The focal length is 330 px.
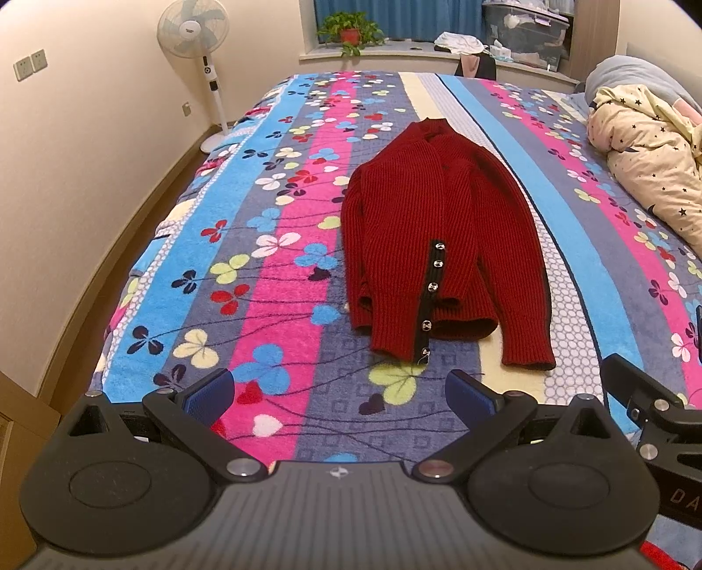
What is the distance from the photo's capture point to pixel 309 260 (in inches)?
20.39

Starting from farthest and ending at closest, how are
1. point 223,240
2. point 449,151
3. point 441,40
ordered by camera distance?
point 441,40
point 449,151
point 223,240

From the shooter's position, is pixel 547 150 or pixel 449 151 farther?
pixel 547 150

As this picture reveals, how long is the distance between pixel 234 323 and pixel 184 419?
0.39 meters

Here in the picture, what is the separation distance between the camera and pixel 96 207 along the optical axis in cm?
114.4

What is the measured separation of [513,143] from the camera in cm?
81.5

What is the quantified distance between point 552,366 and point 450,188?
35.6 cm

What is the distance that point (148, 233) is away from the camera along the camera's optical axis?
4.720 ft

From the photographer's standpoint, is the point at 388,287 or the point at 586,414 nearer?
the point at 586,414

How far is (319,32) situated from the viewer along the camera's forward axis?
1722 millimetres

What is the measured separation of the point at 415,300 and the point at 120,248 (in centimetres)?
151.4

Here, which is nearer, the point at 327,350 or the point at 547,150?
the point at 327,350

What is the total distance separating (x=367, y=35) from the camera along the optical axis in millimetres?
1720

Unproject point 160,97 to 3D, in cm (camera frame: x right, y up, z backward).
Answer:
(-106.8, 115.8, -145.6)

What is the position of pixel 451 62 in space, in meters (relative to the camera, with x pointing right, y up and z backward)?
(0.718, 1.513, -1.654)

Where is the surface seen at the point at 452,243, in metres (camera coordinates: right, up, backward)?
(0.159, 0.071, -0.446)

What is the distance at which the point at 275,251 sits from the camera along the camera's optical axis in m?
0.54

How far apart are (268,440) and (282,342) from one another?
133mm

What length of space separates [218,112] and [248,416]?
2.17 meters

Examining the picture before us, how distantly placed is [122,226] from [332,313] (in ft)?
4.73

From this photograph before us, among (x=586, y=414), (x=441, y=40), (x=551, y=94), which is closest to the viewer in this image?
(x=586, y=414)

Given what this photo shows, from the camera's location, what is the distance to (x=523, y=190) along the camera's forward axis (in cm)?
63.7

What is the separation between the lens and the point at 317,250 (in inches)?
20.95
